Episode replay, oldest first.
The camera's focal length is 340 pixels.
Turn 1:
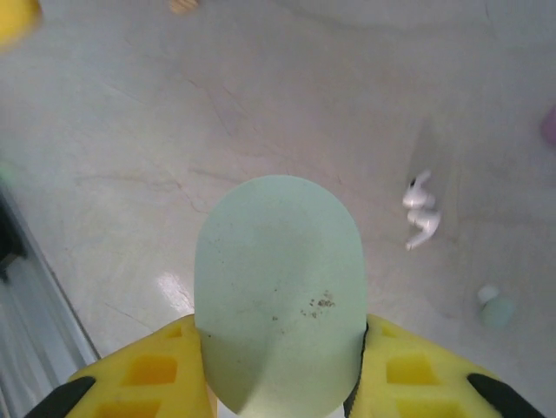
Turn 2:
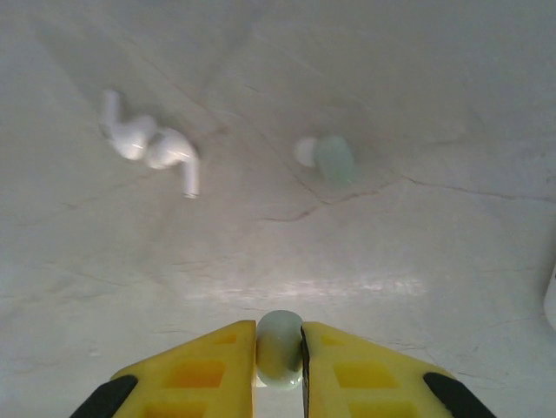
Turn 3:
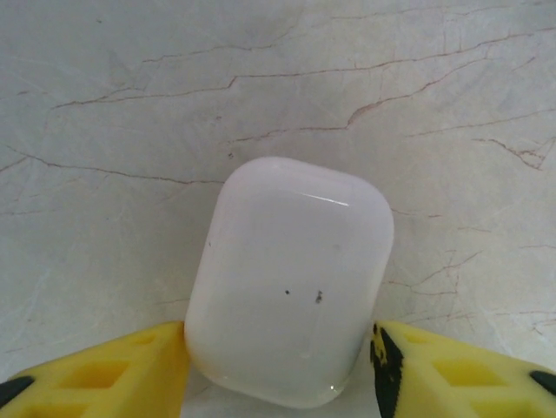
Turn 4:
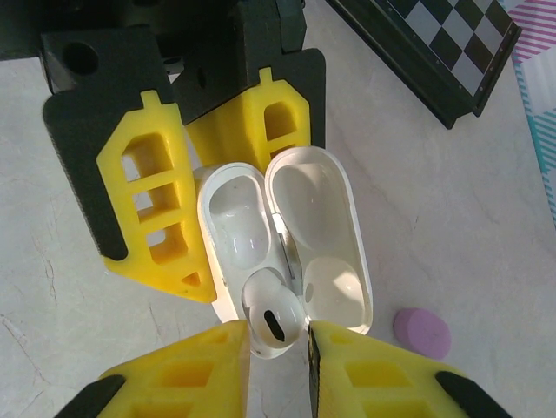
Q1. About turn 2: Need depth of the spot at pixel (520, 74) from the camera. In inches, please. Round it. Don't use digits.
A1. Five inches

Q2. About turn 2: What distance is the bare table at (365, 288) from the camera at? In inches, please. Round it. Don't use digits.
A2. Six inches

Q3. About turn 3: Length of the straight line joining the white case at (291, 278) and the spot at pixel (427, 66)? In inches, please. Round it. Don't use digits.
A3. Three inches

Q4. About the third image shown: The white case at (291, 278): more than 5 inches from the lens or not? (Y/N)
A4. N

